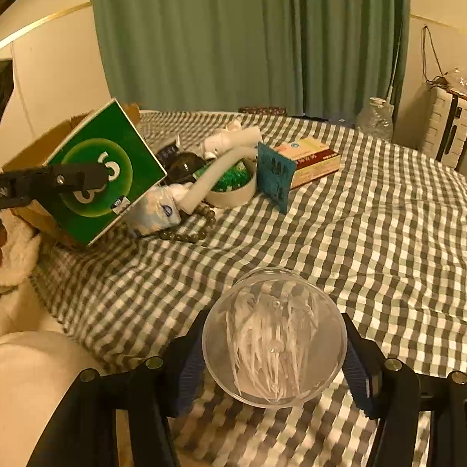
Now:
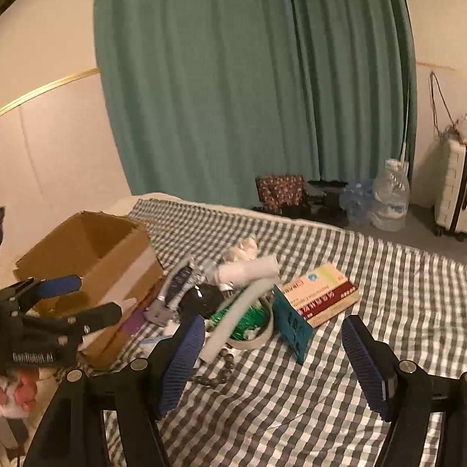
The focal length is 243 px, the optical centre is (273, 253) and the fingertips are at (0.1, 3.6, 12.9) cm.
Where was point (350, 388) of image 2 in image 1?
[337, 232]
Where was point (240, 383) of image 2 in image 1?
[220, 236]
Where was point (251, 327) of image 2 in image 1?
[233, 184]
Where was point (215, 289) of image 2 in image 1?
[198, 158]
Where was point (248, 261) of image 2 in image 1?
[233, 133]
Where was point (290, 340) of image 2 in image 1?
[273, 193]
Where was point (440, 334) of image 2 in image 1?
[423, 202]
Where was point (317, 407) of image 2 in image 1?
[303, 250]
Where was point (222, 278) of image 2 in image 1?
[207, 146]
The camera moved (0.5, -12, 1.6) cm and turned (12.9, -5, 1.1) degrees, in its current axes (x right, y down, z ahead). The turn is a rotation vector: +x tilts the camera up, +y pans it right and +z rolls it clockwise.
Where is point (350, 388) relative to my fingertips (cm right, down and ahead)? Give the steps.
Match in image 1: (337, 232)
Lens distortion: too large to triangulate
Depth by eye ≈ 23.6 cm
Right of the camera ≈ 8.8 cm
Down from the camera ≈ 15.5 cm
From the fingertips = (right, down, depth) − fingertips = (8.8, 15.5, 23.6) − (0.1, 3.6, 12.9) = (8.7, 11.9, 10.7) cm
Between the fingers? no
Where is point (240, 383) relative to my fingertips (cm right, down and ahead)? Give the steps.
Match in image 1: (220, 236)
Lens distortion: too large to triangulate
Depth by eye ≈ 27.6 cm
Right of the camera ≈ -4.3 cm
Down from the camera ≈ 16.7 cm
From the fingertips = (right, down, depth) − fingertips = (-4.3, 16.7, 27.6) − (0.1, 3.6, 12.9) = (-4.4, 13.1, 14.7) cm
Between the fingers? no
